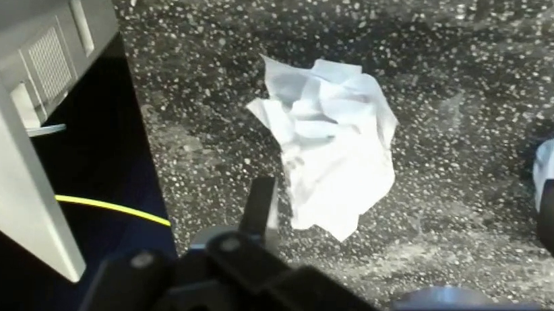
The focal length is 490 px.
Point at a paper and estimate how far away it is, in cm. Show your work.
Location: (325, 112)
Edges: (281, 156), (393, 114)
Span in the image = √((393 - 281)² + (156 - 114)²) = 120 px
Physical span ≈ 5.6 cm
Depth = focal length × physical span / span in the image = 490 × 5.6 / 120 = 22.9 cm
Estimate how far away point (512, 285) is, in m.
0.328
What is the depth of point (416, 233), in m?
0.302
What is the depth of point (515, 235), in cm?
29.7
